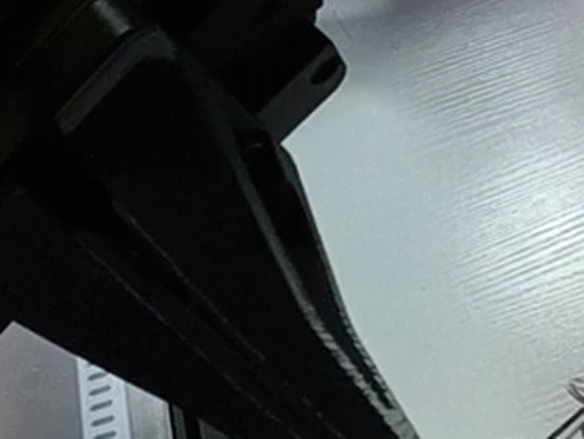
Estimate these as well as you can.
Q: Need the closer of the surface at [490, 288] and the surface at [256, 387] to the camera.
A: the surface at [256, 387]
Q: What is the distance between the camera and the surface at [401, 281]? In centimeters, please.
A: approximately 43.0 cm
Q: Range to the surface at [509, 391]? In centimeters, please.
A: approximately 37.5 cm
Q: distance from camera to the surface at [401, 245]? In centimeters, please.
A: approximately 44.1 cm
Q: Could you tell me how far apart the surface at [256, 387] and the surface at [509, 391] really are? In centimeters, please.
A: approximately 30.6 cm
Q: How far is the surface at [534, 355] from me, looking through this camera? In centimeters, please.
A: approximately 37.8 cm
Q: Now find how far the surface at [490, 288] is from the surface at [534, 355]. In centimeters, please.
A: approximately 4.9 cm
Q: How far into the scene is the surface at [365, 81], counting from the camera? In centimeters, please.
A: approximately 51.0 cm
